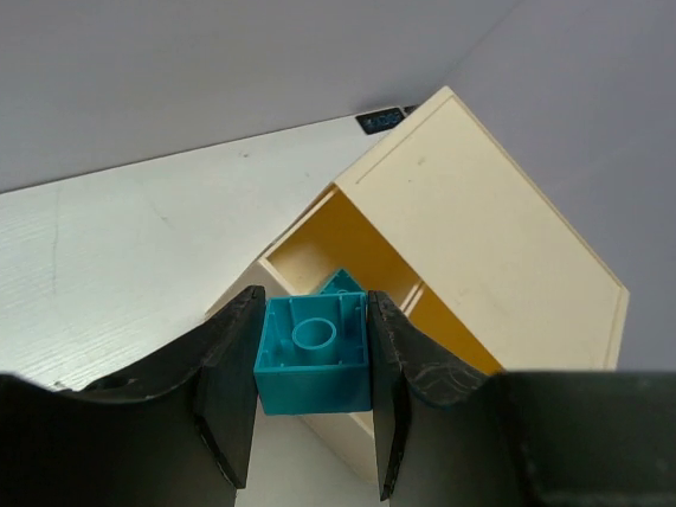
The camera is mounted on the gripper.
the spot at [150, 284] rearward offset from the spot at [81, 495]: 37.3 centimeters
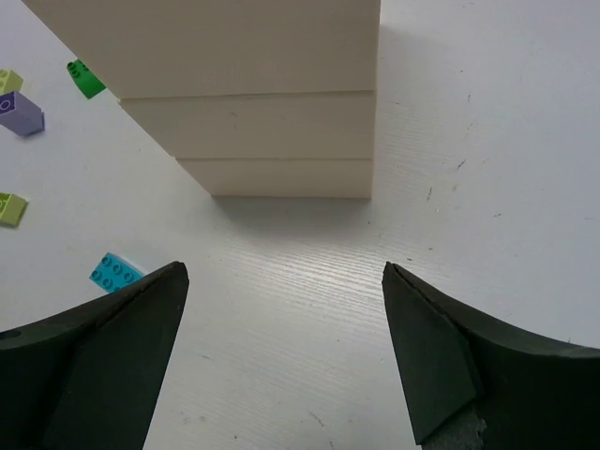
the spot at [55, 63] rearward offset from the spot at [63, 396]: 42.6 centimeters
